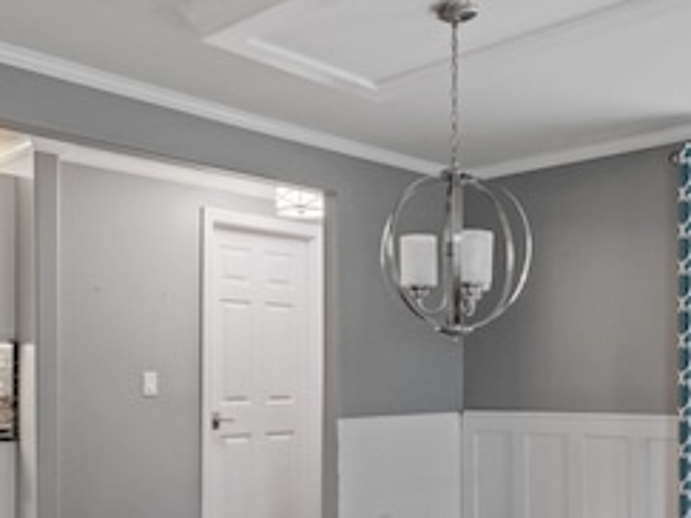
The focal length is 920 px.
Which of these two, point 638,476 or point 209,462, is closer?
point 638,476

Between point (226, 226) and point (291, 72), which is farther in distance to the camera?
point (226, 226)

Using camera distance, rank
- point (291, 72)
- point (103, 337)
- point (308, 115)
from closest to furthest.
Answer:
1. point (291, 72)
2. point (308, 115)
3. point (103, 337)

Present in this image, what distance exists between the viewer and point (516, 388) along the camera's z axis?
16.7 ft

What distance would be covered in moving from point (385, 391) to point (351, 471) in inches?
19.2

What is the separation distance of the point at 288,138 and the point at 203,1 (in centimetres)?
159

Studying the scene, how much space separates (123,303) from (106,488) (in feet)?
3.37

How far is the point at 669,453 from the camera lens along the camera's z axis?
4339 mm

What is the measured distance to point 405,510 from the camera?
4.98 metres

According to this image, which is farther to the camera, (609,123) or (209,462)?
(209,462)

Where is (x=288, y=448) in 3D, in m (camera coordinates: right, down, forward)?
(-0.38, 1.28, 6.16)

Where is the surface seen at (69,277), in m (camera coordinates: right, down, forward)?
(-1.45, 0.12, 5.11)

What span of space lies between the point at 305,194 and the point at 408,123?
1291mm

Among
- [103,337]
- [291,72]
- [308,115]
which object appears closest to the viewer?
[291,72]

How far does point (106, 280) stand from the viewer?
5252mm

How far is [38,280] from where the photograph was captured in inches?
197

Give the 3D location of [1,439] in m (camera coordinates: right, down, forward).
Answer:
(-1.78, 0.96, 4.95)

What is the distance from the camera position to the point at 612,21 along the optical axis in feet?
10.3

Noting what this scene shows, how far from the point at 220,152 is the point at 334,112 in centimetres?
55

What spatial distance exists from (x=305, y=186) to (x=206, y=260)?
1191 mm

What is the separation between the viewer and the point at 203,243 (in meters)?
5.67

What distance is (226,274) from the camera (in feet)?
19.4

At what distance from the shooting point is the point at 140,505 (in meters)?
5.23
